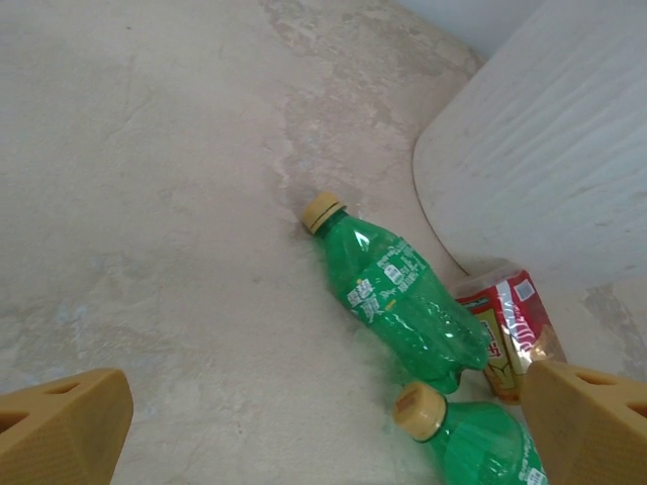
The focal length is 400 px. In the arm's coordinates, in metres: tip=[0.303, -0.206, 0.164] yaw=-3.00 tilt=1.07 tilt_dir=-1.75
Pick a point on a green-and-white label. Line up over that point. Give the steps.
Green-and-white label: pixel (382, 283)
Going straight down, the gripper lands at: (181, 427)
Offset right in the image ~ 0.105 m
Offset up in the image ~ 0.089 m
Image right, in the arm's axes = (cos(yaw), sin(yaw)) = (cos(-3.00), sin(-3.00)) = (-0.990, -0.141)
Image up, in the arm's axes = (-sin(yaw), cos(yaw)) = (0.141, -0.990)
Move = offset right * image right + offset up * image up = 0.105 * (-0.990, -0.141) + 0.089 * (0.141, -0.990) = (-0.091, -0.103) m
Target = tip + move = (0.303, -0.206) + (-0.091, -0.103) = (0.212, -0.309) m
Distance to move = sqrt((-0.091)**2 + (-0.103)**2) = 0.137 m
Lined up before moving (within 0.02 m)? 0.137 >= 0.02, so no
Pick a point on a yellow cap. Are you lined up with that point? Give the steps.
Yellow cap: pixel (421, 408)
Going straight down, the gripper lands at: (181, 427)
Offset right in the image ~ 0.124 m
Offset up in the image ~ 0.014 m
Image right, in the arm's axes = (cos(yaw), sin(yaw)) = (cos(-3.00), sin(-3.00)) = (-0.990, -0.141)
Image up, in the arm's axes = (-sin(yaw), cos(yaw)) = (0.141, -0.990)
Move = offset right * image right + offset up * image up = 0.124 * (-0.990, -0.141) + 0.014 * (0.141, -0.990) = (-0.121, -0.031) m
Target = tip + move = (0.303, -0.206) + (-0.121, -0.031) = (0.182, -0.237) m
Distance to move = sqrt((-0.121)**2 + (-0.031)**2) = 0.125 m
Lined up (within 0.02 m)? 0.125 >= 0.02, so no
